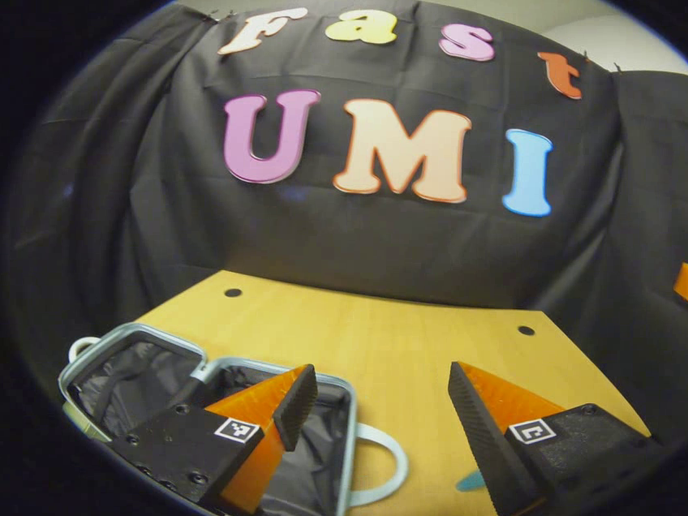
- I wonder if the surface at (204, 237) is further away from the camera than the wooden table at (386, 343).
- Yes
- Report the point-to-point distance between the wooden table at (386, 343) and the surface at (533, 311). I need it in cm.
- 52.6 centimeters
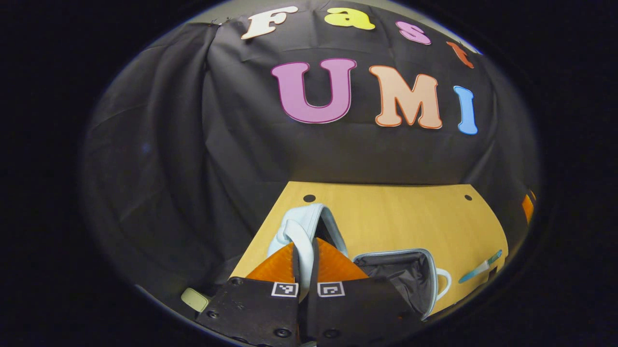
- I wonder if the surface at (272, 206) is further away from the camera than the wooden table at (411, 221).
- Yes
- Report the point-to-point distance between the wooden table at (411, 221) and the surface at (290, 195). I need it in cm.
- 50.8 centimeters
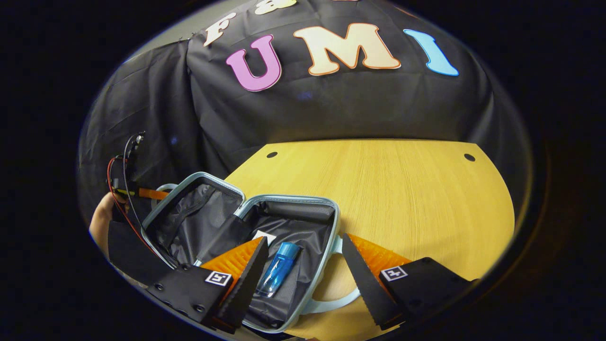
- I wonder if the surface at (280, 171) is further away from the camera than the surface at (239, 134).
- No
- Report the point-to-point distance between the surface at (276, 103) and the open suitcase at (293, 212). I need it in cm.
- 55.7 centimeters
